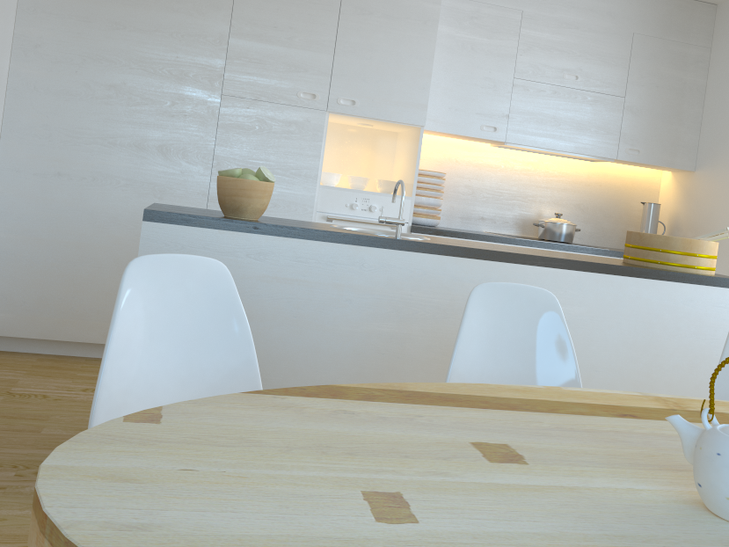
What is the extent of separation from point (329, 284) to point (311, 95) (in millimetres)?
2009

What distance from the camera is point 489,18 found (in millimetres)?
4790

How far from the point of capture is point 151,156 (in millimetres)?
4292

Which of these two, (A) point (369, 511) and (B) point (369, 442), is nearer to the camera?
(A) point (369, 511)

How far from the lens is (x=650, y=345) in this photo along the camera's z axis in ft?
9.97

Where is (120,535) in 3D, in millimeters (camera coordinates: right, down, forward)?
(-236, 253, 791)

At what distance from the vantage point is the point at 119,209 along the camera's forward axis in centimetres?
429

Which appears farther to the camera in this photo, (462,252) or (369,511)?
(462,252)

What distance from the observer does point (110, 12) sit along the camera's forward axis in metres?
4.15

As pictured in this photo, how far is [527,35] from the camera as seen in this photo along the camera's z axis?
15.9 ft

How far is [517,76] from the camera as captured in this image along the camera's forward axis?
192 inches

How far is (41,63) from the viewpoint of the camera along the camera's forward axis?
13.5 feet

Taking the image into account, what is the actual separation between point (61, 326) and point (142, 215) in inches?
28.9

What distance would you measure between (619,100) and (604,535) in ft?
15.0

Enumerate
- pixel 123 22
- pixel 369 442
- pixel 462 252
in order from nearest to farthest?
pixel 369 442
pixel 462 252
pixel 123 22

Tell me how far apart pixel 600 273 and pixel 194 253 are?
1.51 meters

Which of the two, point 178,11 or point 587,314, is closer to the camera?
point 587,314

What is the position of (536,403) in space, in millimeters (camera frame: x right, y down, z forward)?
(338, 253, 1542)

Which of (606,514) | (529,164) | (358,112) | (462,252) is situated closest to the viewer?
(606,514)

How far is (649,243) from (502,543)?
8.41ft

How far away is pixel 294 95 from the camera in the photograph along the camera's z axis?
4405 millimetres

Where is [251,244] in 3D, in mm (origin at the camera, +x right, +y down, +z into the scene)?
(-386, -102, 2671)

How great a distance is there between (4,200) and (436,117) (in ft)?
8.23
